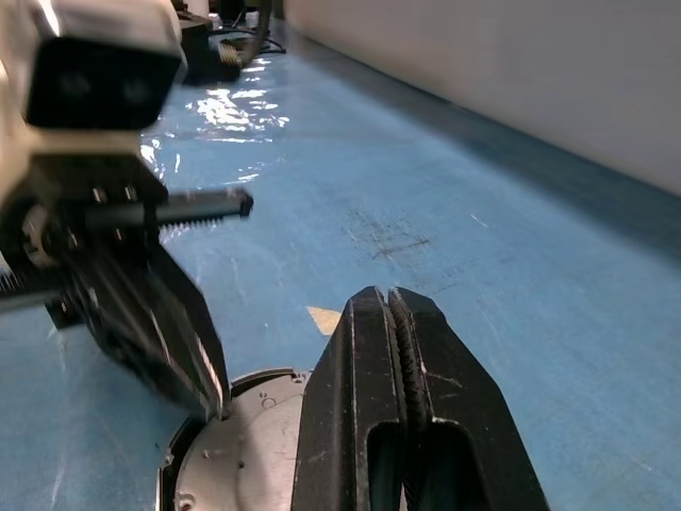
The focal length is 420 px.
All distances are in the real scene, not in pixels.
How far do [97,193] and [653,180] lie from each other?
53.5cm

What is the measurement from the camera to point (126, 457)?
0.618 feet

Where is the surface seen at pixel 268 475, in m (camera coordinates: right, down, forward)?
(-0.025, 0.080, 0.155)

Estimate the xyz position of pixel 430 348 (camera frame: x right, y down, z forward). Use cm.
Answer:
(1.6, 1.6, 7.3)

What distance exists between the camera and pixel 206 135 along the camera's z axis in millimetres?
501

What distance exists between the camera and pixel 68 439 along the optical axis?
19.3 centimetres

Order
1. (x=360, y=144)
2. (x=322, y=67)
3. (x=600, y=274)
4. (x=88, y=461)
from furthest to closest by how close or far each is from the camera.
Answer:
1. (x=322, y=67)
2. (x=360, y=144)
3. (x=600, y=274)
4. (x=88, y=461)

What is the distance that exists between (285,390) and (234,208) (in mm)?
81

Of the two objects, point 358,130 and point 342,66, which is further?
point 342,66

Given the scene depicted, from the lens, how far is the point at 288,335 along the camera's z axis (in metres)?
0.25

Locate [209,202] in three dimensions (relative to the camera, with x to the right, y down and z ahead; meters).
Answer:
(-0.050, -0.022, 0.165)

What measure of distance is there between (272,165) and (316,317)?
230 millimetres

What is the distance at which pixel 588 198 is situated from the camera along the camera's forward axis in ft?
1.40

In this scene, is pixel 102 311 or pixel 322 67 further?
pixel 322 67

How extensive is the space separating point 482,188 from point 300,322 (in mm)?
268

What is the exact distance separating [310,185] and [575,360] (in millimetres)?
270

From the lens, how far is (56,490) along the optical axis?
6.91 inches

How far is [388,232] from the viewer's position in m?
0.35

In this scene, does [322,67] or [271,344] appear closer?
[271,344]

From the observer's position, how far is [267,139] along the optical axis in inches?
19.76

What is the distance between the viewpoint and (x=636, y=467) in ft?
0.66

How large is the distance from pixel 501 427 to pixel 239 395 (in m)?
0.14

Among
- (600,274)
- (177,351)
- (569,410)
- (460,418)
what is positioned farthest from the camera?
(600,274)
